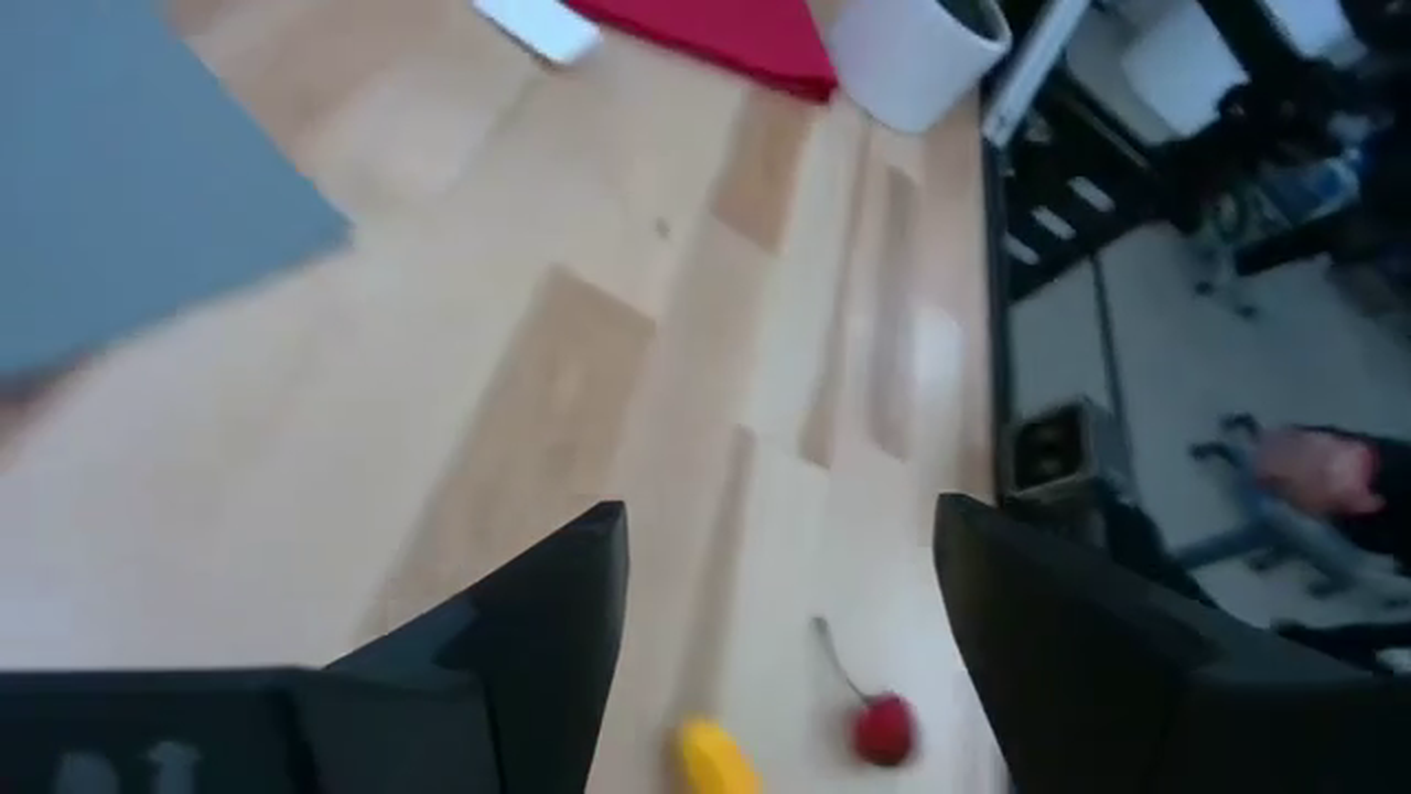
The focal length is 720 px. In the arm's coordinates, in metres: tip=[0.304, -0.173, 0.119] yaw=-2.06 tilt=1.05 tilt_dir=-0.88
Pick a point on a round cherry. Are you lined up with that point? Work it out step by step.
Round cherry: at (885, 728)
Going straight down, the gripper lands at: (502, 679)
Error right in the picture ~ 0.125 m
Error up in the picture ~ -0.004 m
Picture right, in the arm's axes = (cos(yaw), sin(yaw)) = (cos(-2.06), sin(-2.06)) = (-0.470, -0.883)
Picture up, in the arm's axes = (-sin(yaw), cos(yaw)) = (0.883, -0.470)
Move = error right * picture right + error up * picture up = 0.125 * (-0.470, -0.883) + (-0.004) * (0.883, -0.470) = (-0.062, -0.108) m
New position = tip + move = (0.304, -0.173) + (-0.062, -0.108) = (0.242, -0.281) m
Distance to move = sqrt((-0.062)**2 + (-0.108)**2) = 0.125 m
Lined up (within 0.02 m)? 0.125 >= 0.02, so no
